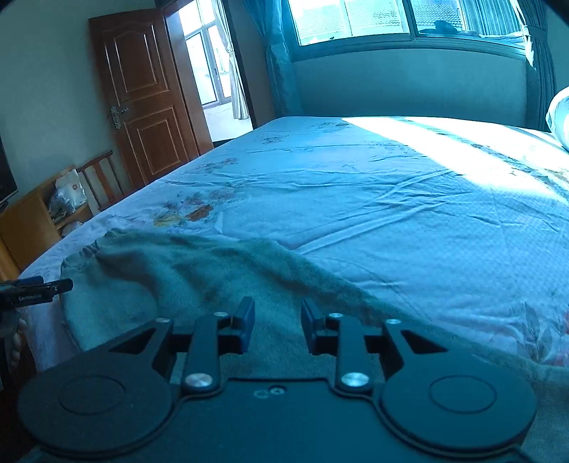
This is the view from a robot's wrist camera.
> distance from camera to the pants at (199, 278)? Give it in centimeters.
29.5 cm
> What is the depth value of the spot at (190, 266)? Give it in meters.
0.317 m
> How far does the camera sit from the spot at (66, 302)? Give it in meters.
0.272 m
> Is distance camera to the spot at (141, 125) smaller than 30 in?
No
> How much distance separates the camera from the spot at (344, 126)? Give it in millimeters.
931 mm
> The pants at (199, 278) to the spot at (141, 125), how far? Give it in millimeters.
2172 mm
